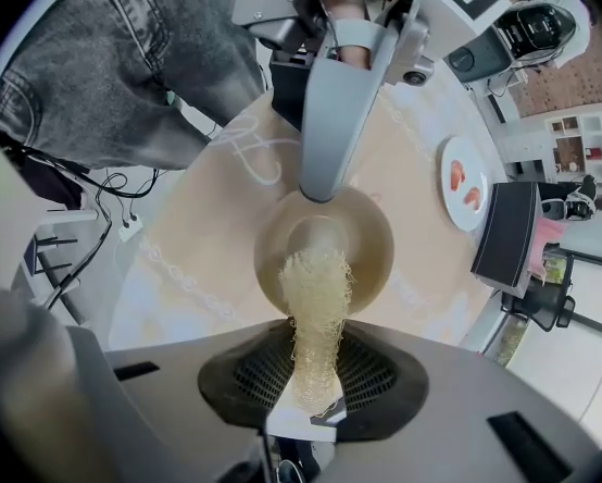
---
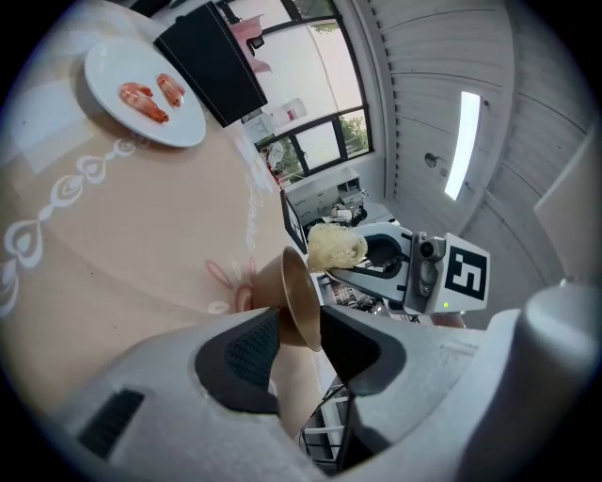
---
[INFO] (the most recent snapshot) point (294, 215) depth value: 60.2 cm
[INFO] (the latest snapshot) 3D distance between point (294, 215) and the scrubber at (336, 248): 48.9 cm
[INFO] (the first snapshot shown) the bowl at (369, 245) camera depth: 15.4 cm
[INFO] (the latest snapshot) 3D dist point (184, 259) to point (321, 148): 299.8 cm
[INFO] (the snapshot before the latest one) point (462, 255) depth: 21.4 cm
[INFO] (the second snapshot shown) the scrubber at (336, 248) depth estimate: 12.8 cm
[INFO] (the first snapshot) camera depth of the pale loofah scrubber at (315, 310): 8.7 cm
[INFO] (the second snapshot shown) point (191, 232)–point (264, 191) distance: 26.0 cm
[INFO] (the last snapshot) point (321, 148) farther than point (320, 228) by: 235.4 cm
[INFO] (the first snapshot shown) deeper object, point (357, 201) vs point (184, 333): Point (184, 333)
